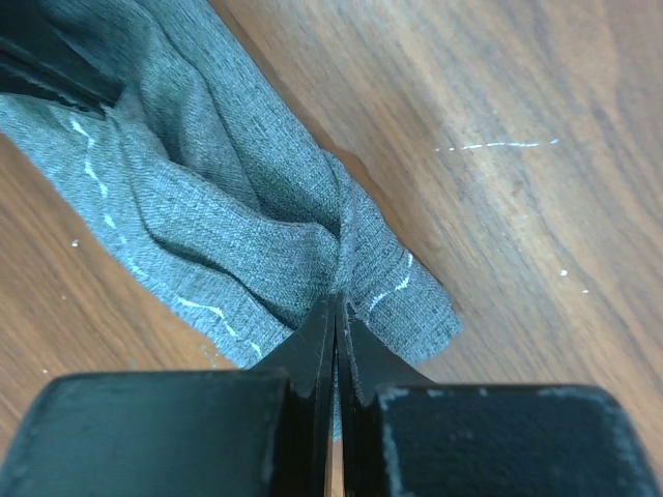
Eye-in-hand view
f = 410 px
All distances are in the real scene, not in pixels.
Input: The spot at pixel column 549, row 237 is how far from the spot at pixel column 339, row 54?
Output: Around 10.9 centimetres.
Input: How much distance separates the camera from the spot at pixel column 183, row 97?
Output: 14.9 centimetres, roughly.
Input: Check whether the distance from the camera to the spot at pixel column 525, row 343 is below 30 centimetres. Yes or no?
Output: Yes.
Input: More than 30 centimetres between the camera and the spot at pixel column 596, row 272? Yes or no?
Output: No.
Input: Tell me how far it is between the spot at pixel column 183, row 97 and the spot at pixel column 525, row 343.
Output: About 17.0 centimetres apart.
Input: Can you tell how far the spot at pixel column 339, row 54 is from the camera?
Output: 15.3 centimetres.
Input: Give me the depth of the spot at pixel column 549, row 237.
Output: The camera is 16.1 centimetres from the spot at pixel column 549, row 237.
